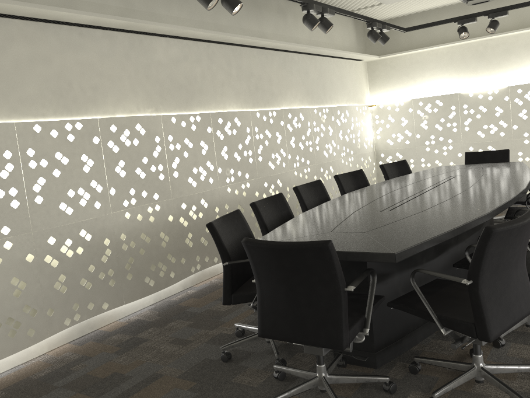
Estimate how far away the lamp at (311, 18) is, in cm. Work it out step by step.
Edge pixels: (307, 3), (312, 30)
Real size: about 20.5 cm
Size in the image = sqrt((312 - 307)^2 + (30 - 3)^2) = 27 px
Focal length: about 520 px
Distance = focal length * real size / size in the image = 520 * 20.5 / 27 = 394.8 cm
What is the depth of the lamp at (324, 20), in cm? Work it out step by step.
Edge pixels: (327, 8), (324, 33)
Real size: about 19.6 cm
Size in the image = sqrt((327 - 324)^2 + (33 - 8)^2) = 25 px
Distance = focal length * real size / size in the image = 520 * 19.6 / 25 = 407.7 cm
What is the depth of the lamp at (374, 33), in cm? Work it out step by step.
Edge pixels: (373, 22), (374, 43)
Real size: about 19.5 cm
Size in the image = sqrt((374 - 373)^2 + (43 - 22)^2) = 21 px
Distance = focal length * real size / size in the image = 520 * 19.5 / 21 = 482.9 cm
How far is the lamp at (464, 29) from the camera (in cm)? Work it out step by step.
Edge pixels: (467, 18), (466, 38)
Real size: about 19.6 cm
Size in the image = sqrt((467 - 466)^2 + (38 - 18)^2) = 20 px
Distance = focal length * real size / size in the image = 520 * 19.6 / 20 = 509.6 cm
